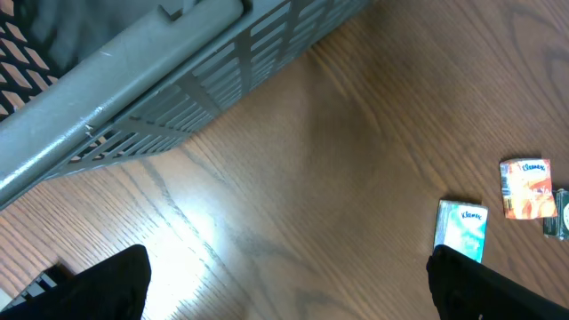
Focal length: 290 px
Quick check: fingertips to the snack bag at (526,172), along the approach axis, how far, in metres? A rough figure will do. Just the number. 0.24
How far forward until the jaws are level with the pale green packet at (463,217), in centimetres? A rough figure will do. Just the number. 21
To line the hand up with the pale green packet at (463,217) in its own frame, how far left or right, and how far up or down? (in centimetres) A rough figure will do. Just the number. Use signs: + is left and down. (-21, 14)
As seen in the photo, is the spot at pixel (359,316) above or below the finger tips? below
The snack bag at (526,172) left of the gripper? no
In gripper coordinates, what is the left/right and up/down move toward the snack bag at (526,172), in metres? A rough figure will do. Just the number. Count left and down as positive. (-0.30, 0.10)
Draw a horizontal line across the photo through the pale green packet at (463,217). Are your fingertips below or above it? below
